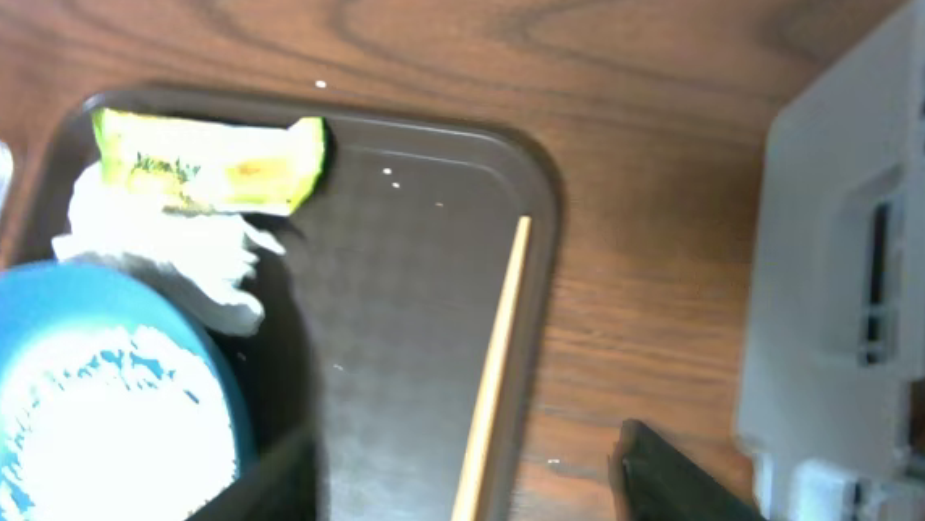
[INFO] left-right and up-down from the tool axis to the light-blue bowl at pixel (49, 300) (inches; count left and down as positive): (8.5, 2.1)
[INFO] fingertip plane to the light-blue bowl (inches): 6.6
